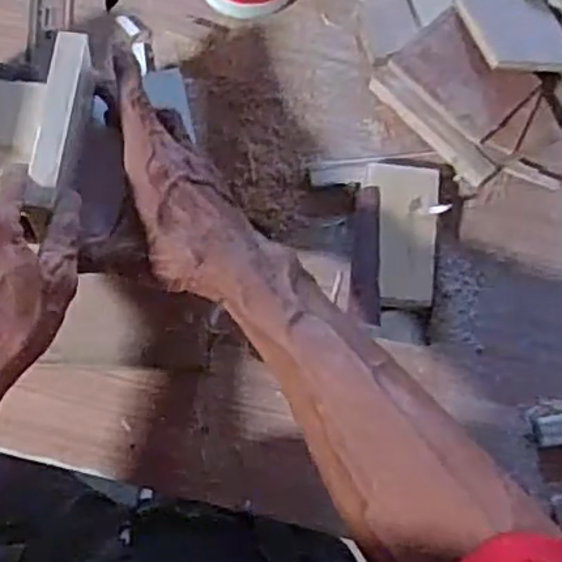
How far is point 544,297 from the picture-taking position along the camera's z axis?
577 millimetres

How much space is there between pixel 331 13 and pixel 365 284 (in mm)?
226

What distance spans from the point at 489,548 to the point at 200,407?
0.749 ft

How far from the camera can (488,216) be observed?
23.16 inches

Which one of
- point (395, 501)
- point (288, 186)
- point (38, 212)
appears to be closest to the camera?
point (395, 501)

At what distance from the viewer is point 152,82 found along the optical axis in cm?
53.2

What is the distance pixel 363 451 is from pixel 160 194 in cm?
18.3

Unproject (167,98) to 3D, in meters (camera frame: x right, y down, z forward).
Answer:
(-0.080, -0.129, 0.530)

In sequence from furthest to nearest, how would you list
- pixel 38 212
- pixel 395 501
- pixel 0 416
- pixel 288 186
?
pixel 288 186, pixel 0 416, pixel 38 212, pixel 395 501

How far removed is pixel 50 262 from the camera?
15.51 inches

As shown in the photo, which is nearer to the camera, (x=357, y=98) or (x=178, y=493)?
(x=178, y=493)

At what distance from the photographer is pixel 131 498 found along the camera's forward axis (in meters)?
0.499

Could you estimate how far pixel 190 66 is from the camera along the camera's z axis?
57.7cm

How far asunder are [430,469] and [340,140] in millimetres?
284

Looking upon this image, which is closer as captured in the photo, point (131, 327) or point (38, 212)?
point (38, 212)

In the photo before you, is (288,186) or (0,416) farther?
(288,186)

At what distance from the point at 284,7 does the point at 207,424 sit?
32.8 cm

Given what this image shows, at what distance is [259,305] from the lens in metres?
0.424

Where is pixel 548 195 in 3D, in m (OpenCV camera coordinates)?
(0.191, -0.064, 0.596)

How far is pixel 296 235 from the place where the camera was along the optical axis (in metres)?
0.557

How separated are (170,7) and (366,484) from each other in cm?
39.3

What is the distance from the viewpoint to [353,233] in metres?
0.559

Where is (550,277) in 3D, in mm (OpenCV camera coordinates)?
(186, -4, 581)
